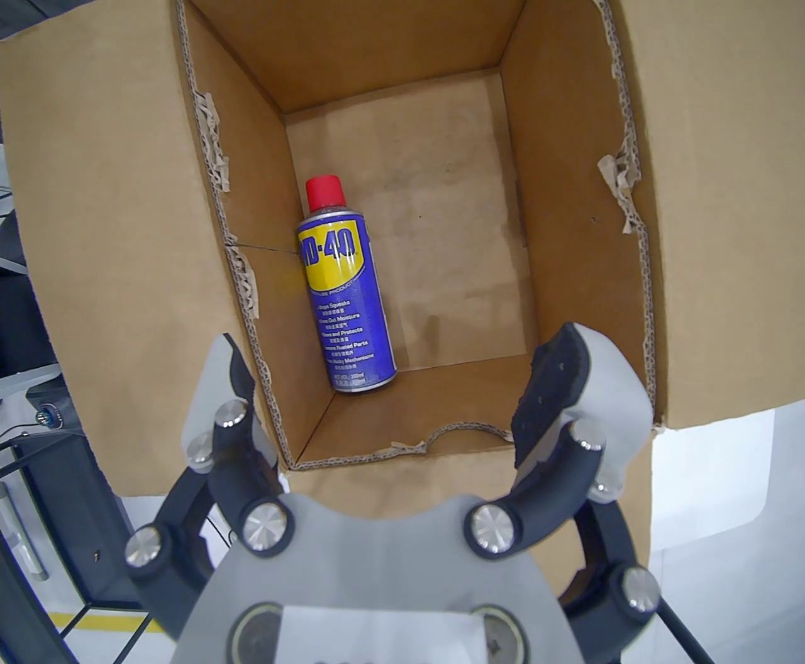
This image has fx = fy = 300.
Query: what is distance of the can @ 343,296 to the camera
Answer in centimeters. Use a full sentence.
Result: The z-distance from the camera to the can @ 343,296 is 25.8 centimeters.
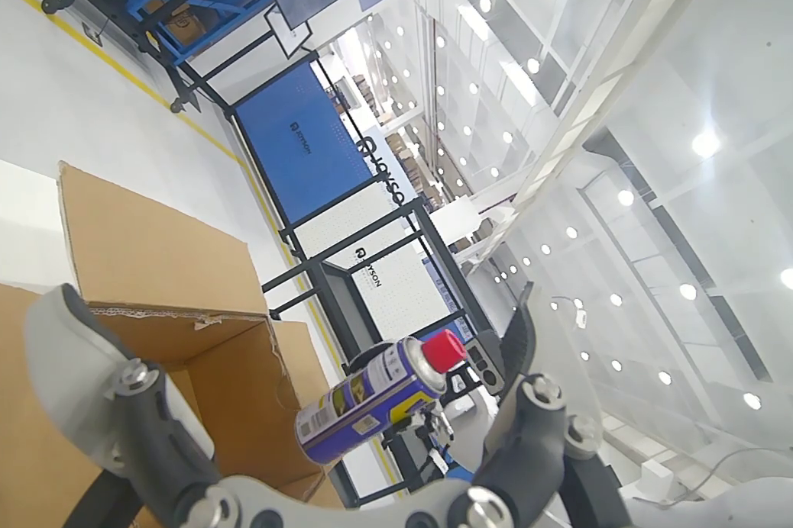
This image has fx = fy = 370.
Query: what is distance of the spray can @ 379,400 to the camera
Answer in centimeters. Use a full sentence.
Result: The z-distance from the camera to the spray can @ 379,400 is 34.1 centimeters.
